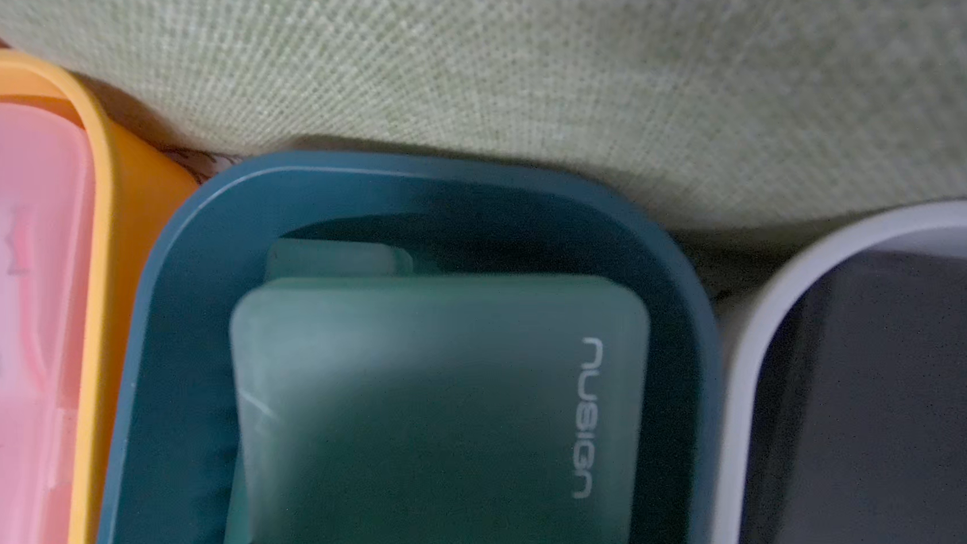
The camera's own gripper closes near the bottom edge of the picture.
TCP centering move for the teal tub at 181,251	left 84 mm and up 51 mm
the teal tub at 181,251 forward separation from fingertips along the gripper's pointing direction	56 mm
